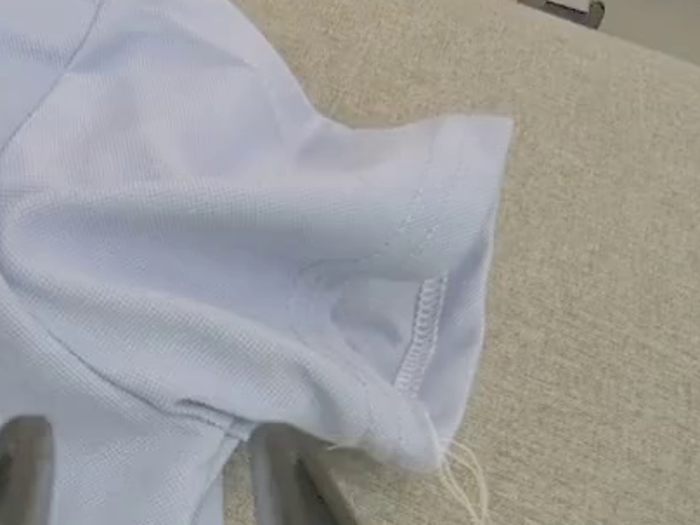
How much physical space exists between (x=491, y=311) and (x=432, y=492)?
6.3 centimetres

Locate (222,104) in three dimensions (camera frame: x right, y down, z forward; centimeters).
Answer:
(-3.1, -3.9, 22.0)

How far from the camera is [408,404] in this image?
22.0 centimetres

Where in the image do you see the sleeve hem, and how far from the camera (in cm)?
[425,335], 23.6 cm

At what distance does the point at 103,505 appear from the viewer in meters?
0.181

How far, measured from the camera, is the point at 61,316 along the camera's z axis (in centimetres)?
18.4

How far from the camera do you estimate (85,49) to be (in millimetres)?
211

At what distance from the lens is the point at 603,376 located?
26.7 centimetres

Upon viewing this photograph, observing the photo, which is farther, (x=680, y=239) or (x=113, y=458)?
(x=680, y=239)

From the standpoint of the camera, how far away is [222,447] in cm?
19.6

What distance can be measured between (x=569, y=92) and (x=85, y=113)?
200 millimetres

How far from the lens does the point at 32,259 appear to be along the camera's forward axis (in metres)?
0.183

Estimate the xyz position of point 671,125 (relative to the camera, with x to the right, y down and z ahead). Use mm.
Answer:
(111, -47, 353)

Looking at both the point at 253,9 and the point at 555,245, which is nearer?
the point at 555,245

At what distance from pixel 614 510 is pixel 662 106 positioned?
174 millimetres

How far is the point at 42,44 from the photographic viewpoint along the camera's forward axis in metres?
0.207

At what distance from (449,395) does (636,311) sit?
3.21 inches
